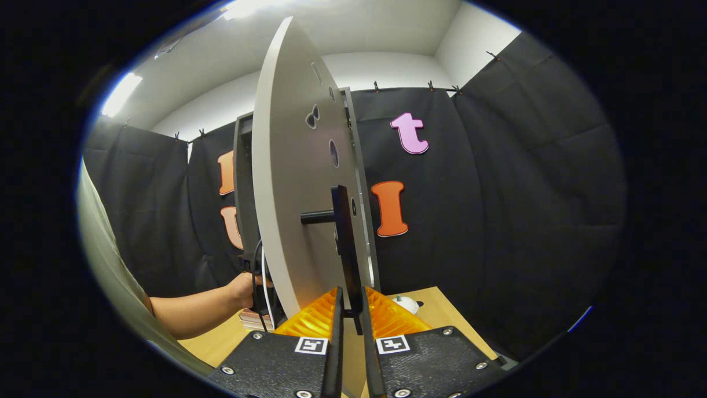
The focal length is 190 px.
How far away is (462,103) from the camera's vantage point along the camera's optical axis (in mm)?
846

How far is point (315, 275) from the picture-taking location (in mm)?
143

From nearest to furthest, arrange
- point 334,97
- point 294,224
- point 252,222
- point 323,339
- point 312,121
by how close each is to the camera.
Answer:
point 323,339
point 294,224
point 312,121
point 334,97
point 252,222

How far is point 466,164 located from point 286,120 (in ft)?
3.155

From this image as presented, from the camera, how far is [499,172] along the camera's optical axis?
0.724 metres

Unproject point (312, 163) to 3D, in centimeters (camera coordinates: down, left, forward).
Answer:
(-4.1, 4.2, 18.3)

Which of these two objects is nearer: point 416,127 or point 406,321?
point 406,321

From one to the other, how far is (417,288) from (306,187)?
0.953 m

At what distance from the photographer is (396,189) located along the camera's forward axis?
0.853m

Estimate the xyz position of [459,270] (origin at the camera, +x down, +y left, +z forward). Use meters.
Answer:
(0.435, -0.578, 0.817)

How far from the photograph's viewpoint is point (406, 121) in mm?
868

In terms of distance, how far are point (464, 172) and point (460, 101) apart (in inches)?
21.05

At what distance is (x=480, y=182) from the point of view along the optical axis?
83.8 cm

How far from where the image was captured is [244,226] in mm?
484

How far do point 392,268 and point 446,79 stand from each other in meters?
1.458

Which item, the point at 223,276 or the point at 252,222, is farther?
the point at 223,276

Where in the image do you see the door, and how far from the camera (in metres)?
[289,193], 0.131 metres

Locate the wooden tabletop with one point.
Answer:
[440, 309]

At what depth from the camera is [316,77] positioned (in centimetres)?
23.8
